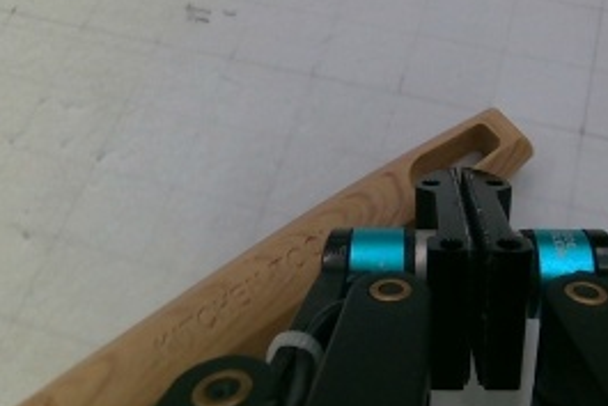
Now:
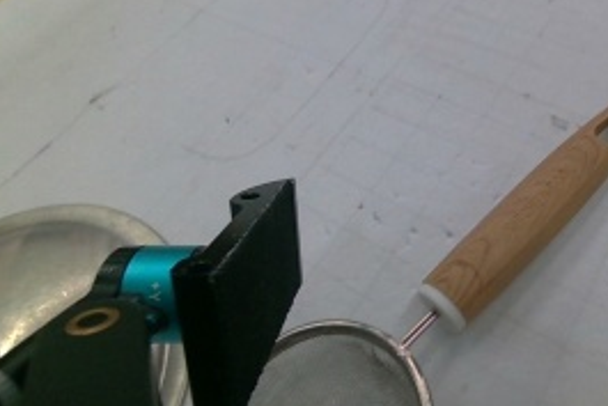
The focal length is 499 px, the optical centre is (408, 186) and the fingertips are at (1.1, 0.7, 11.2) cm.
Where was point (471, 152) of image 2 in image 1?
[63, 90]
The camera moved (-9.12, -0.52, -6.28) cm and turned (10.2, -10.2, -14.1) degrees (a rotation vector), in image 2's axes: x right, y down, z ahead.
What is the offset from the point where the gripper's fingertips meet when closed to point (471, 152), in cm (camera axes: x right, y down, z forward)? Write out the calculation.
Match in image 1: (63, 90)
Lens distortion: small
Corrected for the turn = (63, 90) rotated by (-10.2, 10.2, 14.1) degrees = (206, 123)
Disparity in x = 206 - 471 = -265 px
Pixels from centre = 206 - 408 = -202 px
Depth = (focal length * move right - pixels from centre * move ahead) / disparity = (499 * (-9.12) - (-202) * (-6.28)) / (-265) = (-4550.88 - 1268.56) / (-265) = -5819.44 / (-265) = 22.0 cm
Right of the camera = (x - centre x) * depth / focal length = (471 - 408) * 22.0 / 499 = 2.8 cm
Down from the camera = (y - centre y) * depth / focal length = (152 - 186) * 22.0 / 499 = -1.5 cm
From the fingertips = (right, down, depth) - fingertips = (2.8, -1.5, 22.0) - (1.1, 0.7, 11.2) = (1.7, -2.2, 10.8) cm
Between the fingers? no
